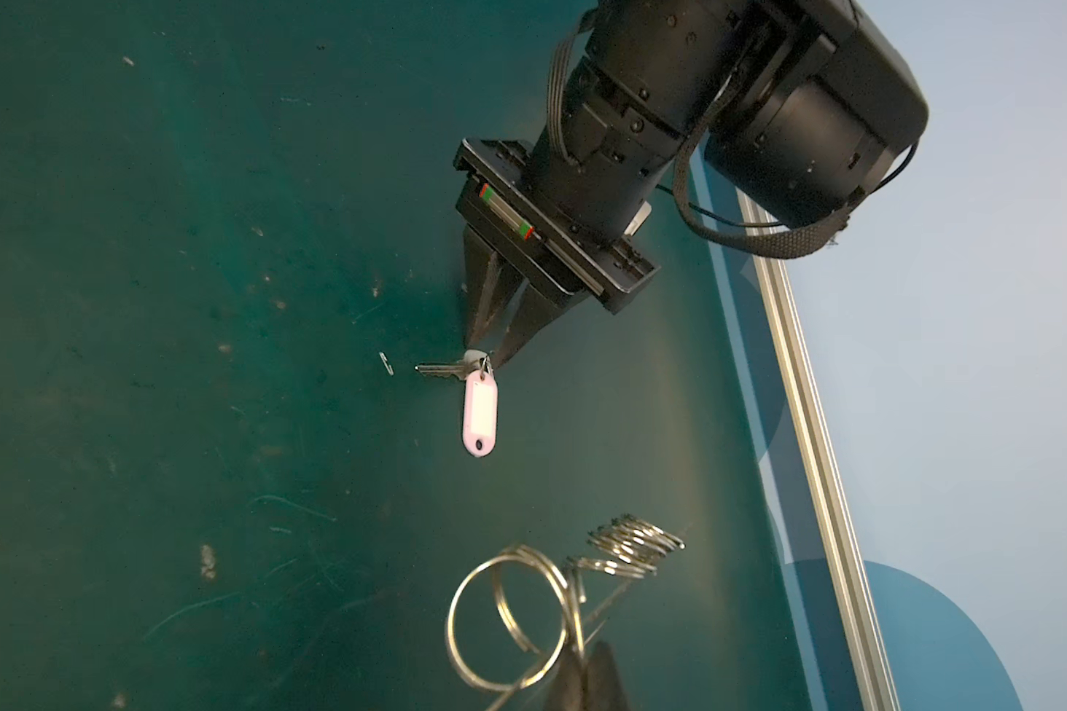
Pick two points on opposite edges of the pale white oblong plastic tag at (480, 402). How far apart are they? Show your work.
True size ~ 4.8 cm
Edge pixels: (478, 456), (482, 371)
Apparent size = sqrt((482 - 478)**2 + (456 - 371)**2) = 85 px
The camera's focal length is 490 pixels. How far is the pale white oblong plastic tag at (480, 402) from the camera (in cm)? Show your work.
Depth = focal length * true size / apparent size = 490 * 4.8 / 85 = 27.7 cm
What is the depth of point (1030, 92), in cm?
49.8
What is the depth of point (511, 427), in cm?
31.3
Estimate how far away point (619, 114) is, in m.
0.198
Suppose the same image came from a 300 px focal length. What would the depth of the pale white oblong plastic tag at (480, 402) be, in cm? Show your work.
Depth = focal length * true size / apparent size = 300 * 4.8 / 85 = 16.9 cm
